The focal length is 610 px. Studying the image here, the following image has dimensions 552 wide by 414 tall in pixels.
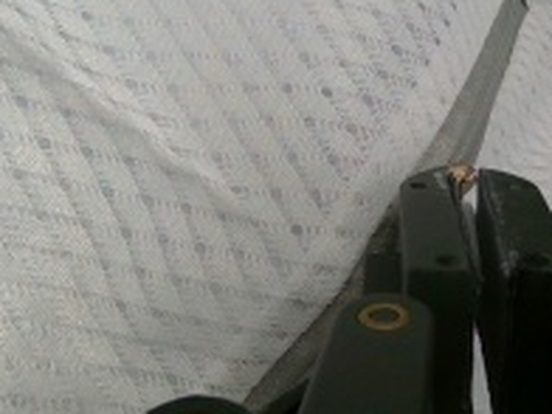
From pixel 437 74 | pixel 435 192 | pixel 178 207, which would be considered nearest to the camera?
pixel 435 192

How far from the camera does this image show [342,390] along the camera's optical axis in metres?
0.062

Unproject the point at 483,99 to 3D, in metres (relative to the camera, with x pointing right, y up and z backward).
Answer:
(0.056, 0.029, -0.161)

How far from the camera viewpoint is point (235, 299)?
12.8 centimetres

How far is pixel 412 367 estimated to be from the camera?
6.3 centimetres

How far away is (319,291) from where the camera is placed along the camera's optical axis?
134mm

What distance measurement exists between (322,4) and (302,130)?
3.4 cm

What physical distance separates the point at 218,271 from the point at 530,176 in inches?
3.47

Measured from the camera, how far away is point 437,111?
15.3cm

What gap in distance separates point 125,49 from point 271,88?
0.031m

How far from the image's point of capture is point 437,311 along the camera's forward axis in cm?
7.9

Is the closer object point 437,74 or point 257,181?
point 257,181

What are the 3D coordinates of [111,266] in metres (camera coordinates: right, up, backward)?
(-0.029, -0.011, -0.121)

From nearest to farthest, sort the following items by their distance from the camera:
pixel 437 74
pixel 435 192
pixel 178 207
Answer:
pixel 435 192, pixel 178 207, pixel 437 74

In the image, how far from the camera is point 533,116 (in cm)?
16.6

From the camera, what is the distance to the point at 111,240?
0.122 meters

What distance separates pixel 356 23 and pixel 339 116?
2.6 cm

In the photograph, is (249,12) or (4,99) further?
(249,12)

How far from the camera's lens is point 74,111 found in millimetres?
126

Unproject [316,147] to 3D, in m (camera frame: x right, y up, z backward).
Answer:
(0.010, 0.013, -0.141)

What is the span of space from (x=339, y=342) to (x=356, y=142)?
0.083 m

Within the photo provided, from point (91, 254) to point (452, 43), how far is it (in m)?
0.105
